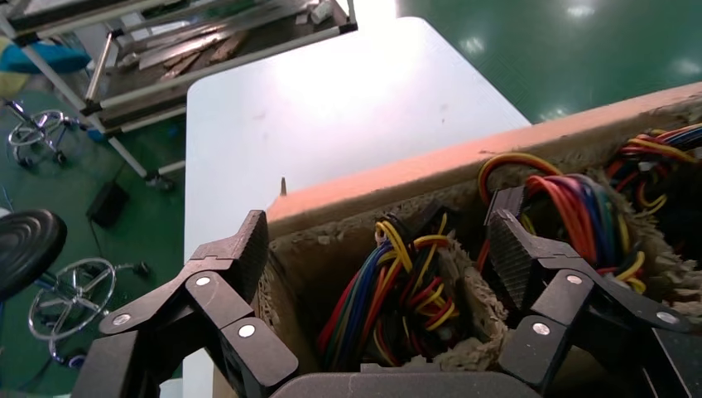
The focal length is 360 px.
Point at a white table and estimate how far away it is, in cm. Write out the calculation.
Pixel: (247, 132)
Edge pixels: (186, 172), (468, 62)
Apparent size = sqrt((468 - 186)^2 + (172 - 62)^2) = 303 px
True size ≈ 58.4 cm
Distance = focal length * true size / apparent size = 360 * 58.4 / 303 = 69.4 cm
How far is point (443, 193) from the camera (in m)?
0.194
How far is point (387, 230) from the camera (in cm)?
15.9
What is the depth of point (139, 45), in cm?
173.8
